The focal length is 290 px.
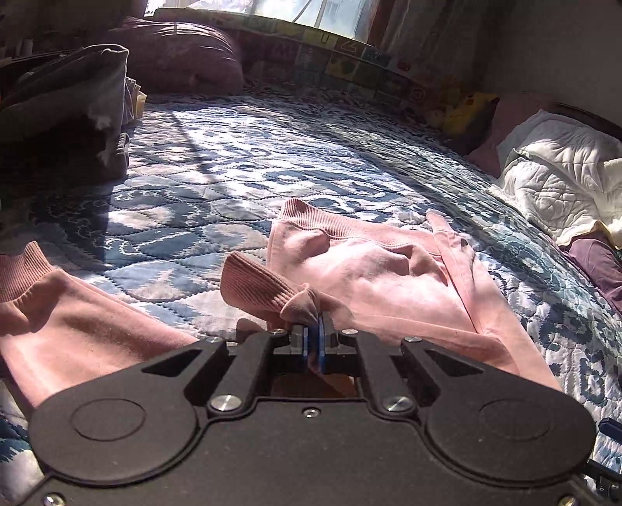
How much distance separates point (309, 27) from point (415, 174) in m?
1.193

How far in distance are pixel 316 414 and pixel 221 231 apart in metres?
0.226

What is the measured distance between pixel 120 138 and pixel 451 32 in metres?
1.891

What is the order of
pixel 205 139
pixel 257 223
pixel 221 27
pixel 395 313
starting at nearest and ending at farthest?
pixel 395 313 < pixel 257 223 < pixel 205 139 < pixel 221 27

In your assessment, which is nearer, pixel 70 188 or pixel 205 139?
pixel 70 188

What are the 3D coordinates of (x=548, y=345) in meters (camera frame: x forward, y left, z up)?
(0.246, -0.280, -0.112)

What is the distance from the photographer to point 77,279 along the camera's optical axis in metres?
0.150

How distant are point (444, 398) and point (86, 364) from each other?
170mm

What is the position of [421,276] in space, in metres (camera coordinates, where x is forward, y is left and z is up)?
(0.290, -0.114, -0.027)

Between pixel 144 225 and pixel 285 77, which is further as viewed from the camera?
pixel 285 77

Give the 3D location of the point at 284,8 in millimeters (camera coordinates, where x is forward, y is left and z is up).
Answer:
(1154, 154, 1308)

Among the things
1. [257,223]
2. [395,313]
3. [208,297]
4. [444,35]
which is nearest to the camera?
[208,297]

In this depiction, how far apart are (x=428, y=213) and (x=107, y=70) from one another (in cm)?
51.7

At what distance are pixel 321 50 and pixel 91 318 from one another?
1667 mm

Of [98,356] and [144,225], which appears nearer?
[98,356]

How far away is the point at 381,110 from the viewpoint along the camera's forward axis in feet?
5.225

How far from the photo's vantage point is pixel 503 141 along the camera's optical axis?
104.6cm

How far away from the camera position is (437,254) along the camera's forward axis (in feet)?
1.074

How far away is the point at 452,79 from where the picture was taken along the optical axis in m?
1.474

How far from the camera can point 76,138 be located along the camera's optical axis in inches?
9.43

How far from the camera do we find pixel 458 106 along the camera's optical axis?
1468 mm

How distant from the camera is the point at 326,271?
248mm

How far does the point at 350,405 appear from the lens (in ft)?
0.198
